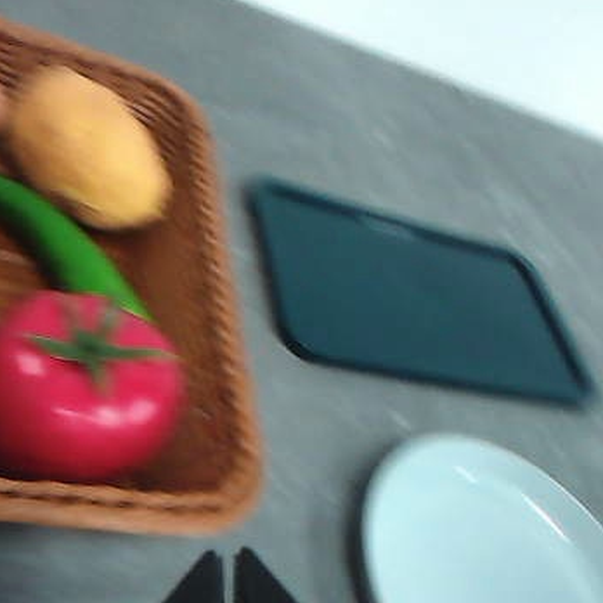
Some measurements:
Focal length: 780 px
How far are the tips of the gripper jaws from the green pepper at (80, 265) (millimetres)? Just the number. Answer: 265
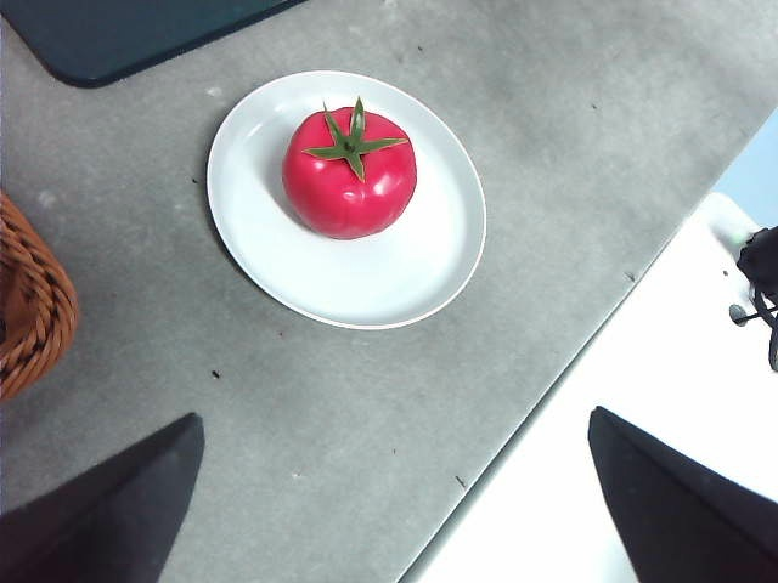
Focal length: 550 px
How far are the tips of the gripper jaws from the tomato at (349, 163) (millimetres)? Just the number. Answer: 208
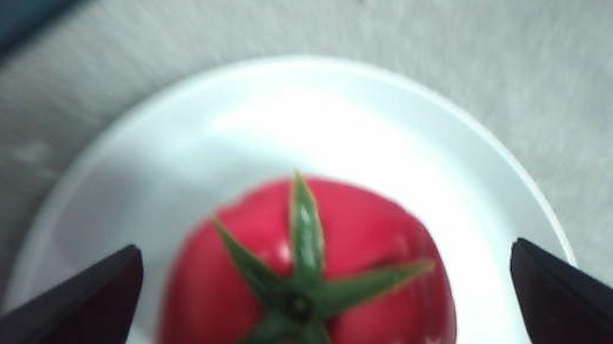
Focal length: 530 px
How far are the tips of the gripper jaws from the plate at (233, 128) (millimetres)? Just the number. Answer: 91
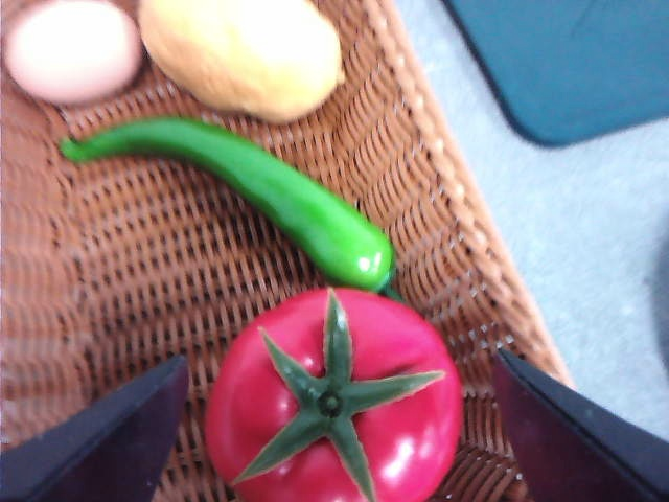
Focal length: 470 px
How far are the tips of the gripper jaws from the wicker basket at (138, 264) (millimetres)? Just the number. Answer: 134
